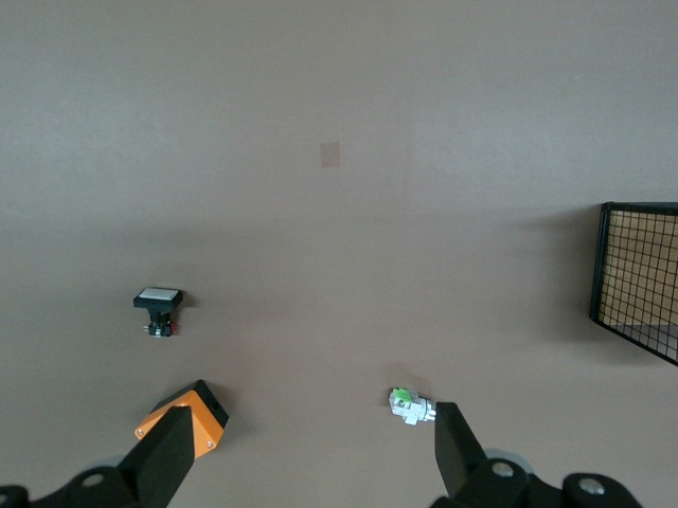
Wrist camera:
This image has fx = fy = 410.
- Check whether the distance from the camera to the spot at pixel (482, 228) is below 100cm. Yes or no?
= yes
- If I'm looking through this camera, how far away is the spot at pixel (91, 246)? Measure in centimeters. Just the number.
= 52.5
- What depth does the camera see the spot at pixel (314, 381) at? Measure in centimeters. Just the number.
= 56.5
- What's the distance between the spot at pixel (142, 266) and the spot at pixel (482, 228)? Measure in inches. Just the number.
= 17.4
